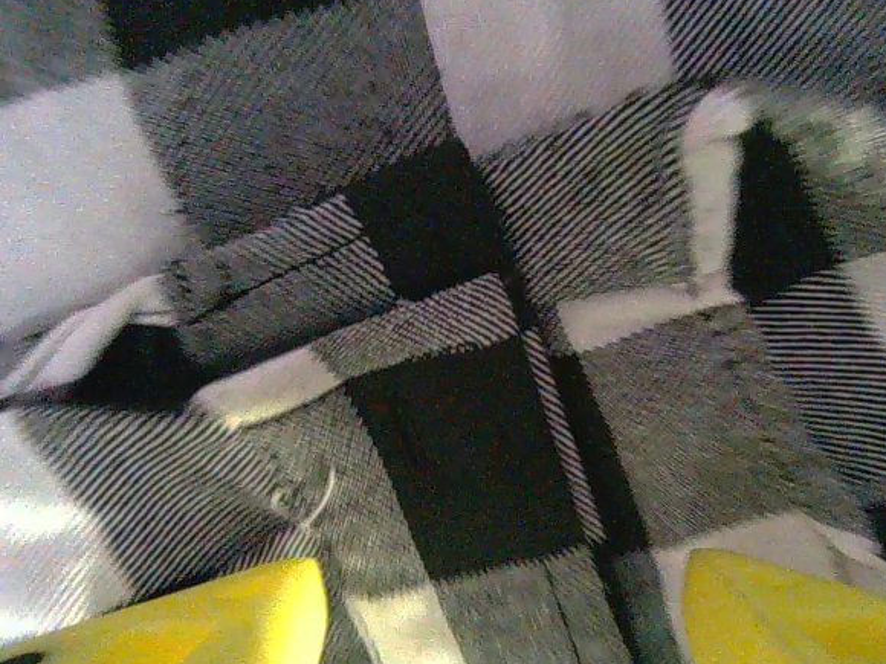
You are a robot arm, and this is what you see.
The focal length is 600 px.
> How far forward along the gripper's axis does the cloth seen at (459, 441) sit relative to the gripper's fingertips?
0.6cm
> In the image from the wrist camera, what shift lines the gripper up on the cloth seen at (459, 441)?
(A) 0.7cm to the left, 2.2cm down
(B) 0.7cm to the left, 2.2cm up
B
